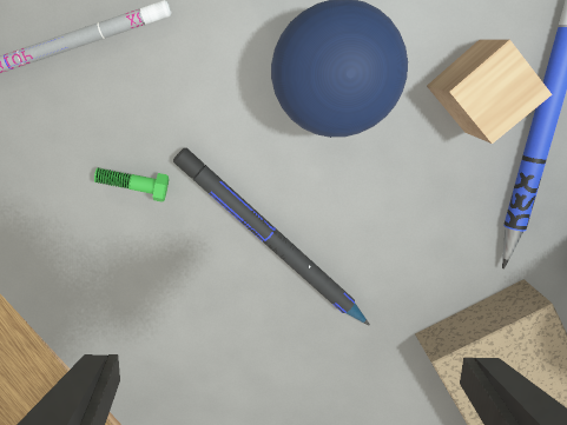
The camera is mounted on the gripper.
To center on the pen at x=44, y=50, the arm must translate left.
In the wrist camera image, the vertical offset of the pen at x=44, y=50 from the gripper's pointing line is 58mm up.
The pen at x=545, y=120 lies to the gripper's right.
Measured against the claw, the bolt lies left.
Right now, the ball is 128mm from the gripper tips.
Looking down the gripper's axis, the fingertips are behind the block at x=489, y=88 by 138mm.
